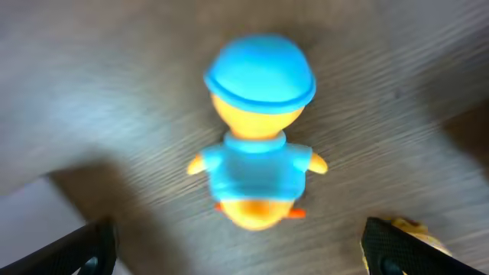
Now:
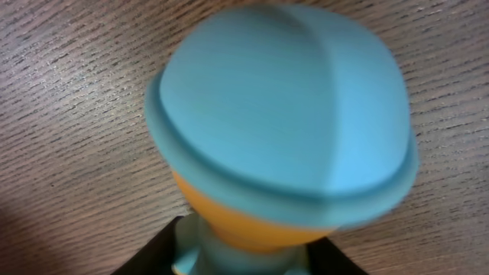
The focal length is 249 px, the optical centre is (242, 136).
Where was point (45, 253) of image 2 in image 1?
[125, 189]
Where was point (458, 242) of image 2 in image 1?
[387, 158]
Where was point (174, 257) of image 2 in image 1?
on the gripper
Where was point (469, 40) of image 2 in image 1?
[354, 30]
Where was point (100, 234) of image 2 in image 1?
[159, 172]
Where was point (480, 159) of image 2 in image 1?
[382, 97]
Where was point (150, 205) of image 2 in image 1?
[190, 147]
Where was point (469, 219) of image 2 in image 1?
[389, 140]
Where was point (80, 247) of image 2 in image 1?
[147, 183]
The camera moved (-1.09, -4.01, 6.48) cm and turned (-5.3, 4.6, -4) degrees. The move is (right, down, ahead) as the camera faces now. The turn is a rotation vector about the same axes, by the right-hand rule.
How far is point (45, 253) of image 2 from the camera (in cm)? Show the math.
Match in image 1: (125, 189)
Lens distortion: small
Corrected for the turn = (125, 189) rotated by (5.3, -4.6, 4) degrees = (99, 158)
Disparity in y = 158 − 253 = -95 px
Pixels from centre = 158 − 136 = 22 px
Depth = (focal length × move down − pixels from centre × move ahead) ÷ disparity = (249 × (-4.01) − 22 × 6.48) ÷ (-95) = (-998.49 − 142.56) ÷ (-95) = -1141.05 ÷ (-95) = 12.0 cm
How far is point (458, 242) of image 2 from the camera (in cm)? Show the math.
Match in image 1: (387, 158)
Lens distortion: small
Corrected for the turn = (387, 158) rotated by (5.3, -4.6, 4) degrees = (360, 143)
Disparity in y = 143 − 242 = -99 px
Pixels from centre = 143 − 136 = 7 px
Depth = (focal length × move down − pixels from centre × move ahead) ÷ disparity = (249 × (-4.01) − 7 × 6.48) ÷ (-99) = (-998.49 − 45.36) ÷ (-99) = -1043.85 ÷ (-99) = 10.5 cm
